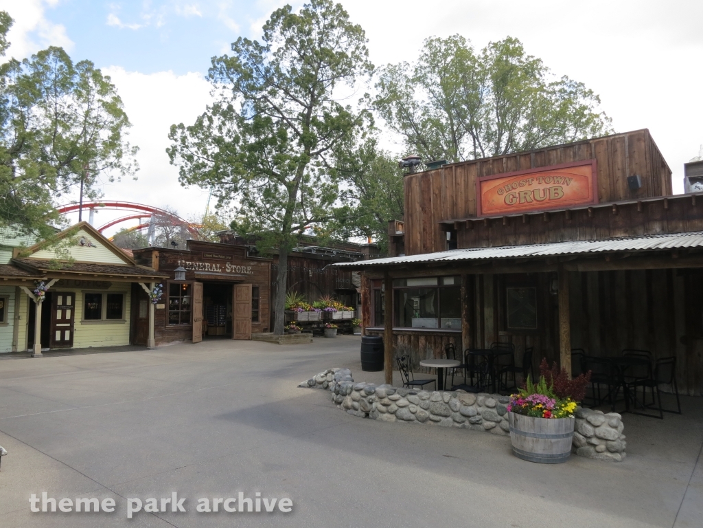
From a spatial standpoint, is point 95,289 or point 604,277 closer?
point 604,277

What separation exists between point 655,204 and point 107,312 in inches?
666

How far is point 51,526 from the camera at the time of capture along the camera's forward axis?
376 cm

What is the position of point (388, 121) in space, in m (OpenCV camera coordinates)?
(1.86, -7.22, 24.67)

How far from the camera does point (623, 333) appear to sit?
28.2 ft

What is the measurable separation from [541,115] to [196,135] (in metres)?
15.1

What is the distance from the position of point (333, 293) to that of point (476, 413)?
1810 cm

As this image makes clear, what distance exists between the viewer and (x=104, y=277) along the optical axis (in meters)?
15.8

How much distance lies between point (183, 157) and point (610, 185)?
15240 millimetres

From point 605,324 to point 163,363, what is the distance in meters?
10.9

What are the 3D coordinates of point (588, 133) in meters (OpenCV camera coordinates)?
(11.16, -6.15, 22.91)

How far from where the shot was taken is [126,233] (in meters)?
44.7

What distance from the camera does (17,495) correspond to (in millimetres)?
4371

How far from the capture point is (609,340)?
28.6ft

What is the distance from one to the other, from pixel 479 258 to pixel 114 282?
49.0ft

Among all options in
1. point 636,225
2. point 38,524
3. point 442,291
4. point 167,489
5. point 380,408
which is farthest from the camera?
point 442,291

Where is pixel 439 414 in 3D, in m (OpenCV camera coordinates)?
(1.25, 2.13, 6.88)

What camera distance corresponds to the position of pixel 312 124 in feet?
63.3

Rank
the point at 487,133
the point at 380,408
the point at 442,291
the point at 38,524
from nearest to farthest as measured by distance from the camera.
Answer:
the point at 38,524
the point at 380,408
the point at 442,291
the point at 487,133

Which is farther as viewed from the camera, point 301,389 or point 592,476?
point 301,389

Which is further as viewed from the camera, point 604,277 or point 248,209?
point 248,209

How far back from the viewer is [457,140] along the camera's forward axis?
23.9 m

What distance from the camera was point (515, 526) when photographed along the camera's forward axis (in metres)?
3.77
